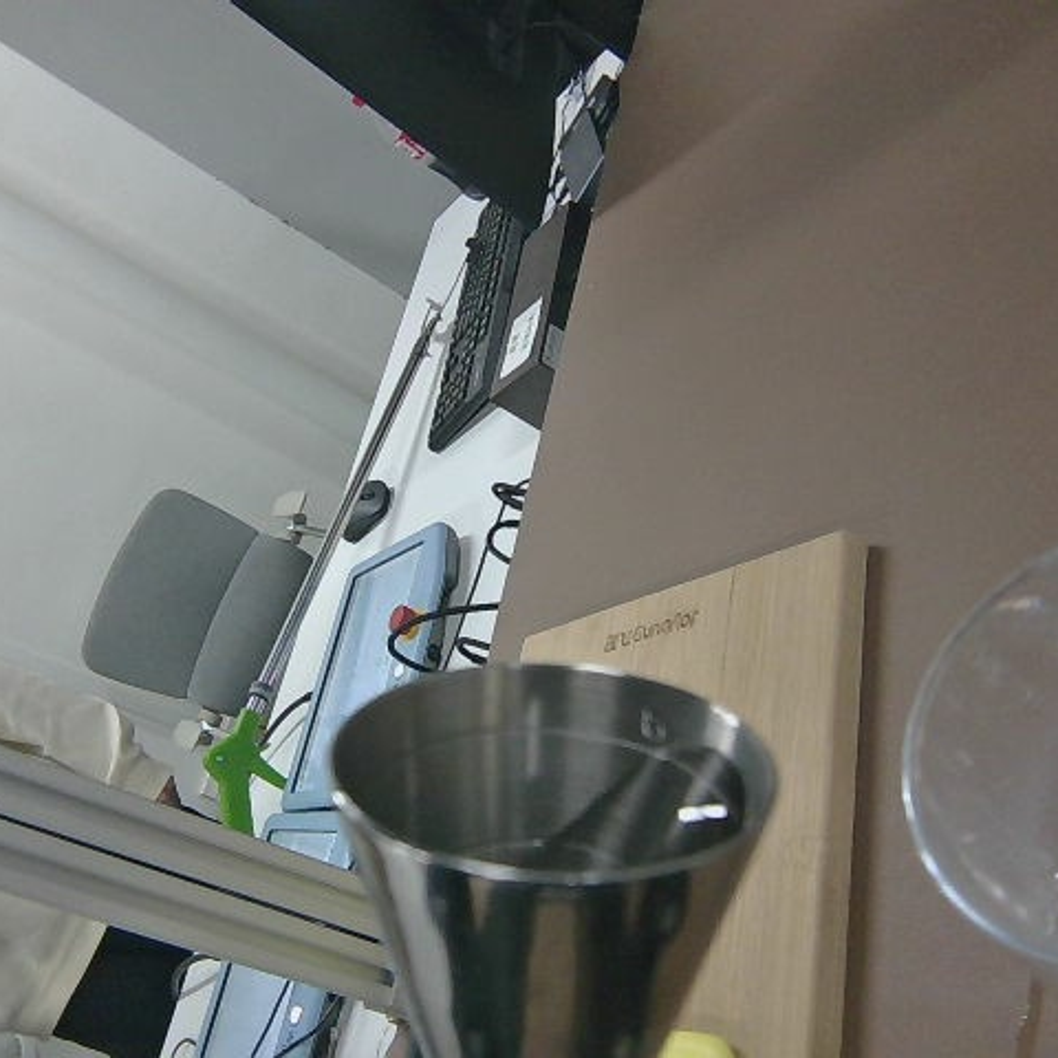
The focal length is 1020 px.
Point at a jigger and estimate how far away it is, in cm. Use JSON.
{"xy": [585, 909], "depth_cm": 16.9}
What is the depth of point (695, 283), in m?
0.69
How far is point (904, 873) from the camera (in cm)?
37.1
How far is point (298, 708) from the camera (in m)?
1.22
